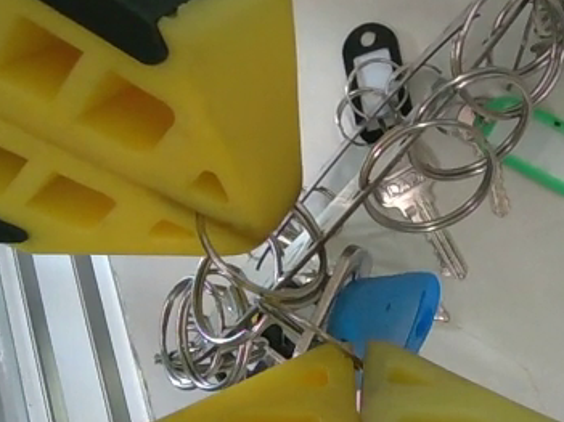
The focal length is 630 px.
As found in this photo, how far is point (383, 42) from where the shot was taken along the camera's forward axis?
8.98 inches

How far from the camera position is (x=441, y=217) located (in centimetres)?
21.3

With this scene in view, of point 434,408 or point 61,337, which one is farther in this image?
point 61,337

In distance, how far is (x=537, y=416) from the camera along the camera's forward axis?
70 millimetres

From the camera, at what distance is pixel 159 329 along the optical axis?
0.864 feet

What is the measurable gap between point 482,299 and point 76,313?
170 millimetres

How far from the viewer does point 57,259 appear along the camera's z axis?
0.949 ft

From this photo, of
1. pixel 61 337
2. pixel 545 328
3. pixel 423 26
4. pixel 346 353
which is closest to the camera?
pixel 346 353

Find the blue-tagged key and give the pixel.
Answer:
(388,315)

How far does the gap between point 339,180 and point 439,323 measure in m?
0.06

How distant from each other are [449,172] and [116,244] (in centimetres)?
13.2

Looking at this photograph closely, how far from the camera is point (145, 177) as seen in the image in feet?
0.28

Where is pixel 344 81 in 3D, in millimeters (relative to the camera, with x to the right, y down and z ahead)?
(24, -50, 236)

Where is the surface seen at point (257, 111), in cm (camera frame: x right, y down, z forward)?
(-0.3, -1.3, 8.5)

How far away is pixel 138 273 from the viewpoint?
27.0cm

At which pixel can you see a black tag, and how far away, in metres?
(371, 56), 0.228 metres

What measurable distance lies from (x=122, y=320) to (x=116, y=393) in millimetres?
29

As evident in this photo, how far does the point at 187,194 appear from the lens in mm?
88

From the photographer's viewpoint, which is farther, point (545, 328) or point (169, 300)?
point (169, 300)
